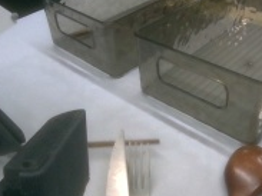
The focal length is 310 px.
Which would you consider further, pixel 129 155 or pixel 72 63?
pixel 72 63

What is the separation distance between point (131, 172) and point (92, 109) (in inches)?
4.26

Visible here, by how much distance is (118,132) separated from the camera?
32.7 cm

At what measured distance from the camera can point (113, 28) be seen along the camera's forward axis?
0.360m

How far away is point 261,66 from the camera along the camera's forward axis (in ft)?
1.282

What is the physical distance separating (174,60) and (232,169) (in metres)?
0.116

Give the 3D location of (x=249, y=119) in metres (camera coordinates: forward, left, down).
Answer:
(0.270, -0.106, 0.019)

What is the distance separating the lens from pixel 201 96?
1.116 feet

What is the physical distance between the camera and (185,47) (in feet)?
1.342

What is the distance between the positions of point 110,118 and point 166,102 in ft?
0.210

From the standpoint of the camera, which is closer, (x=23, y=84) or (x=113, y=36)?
(x=113, y=36)

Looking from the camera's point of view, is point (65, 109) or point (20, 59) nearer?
point (65, 109)

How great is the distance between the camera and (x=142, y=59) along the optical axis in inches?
13.37

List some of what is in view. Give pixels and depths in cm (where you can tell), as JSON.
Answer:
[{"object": "wooden spoon", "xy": [248, 169], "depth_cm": 25.3}, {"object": "knife", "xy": [118, 173], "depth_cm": 26.0}, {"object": "chopstick", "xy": [125, 143]}, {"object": "fork", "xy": [139, 169], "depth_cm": 28.4}]

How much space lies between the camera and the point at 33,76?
0.426 metres

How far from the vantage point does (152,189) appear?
26.6cm

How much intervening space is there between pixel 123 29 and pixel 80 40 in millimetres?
71

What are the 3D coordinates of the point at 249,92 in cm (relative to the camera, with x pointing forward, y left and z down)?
(25.4, -10.0, -0.5)
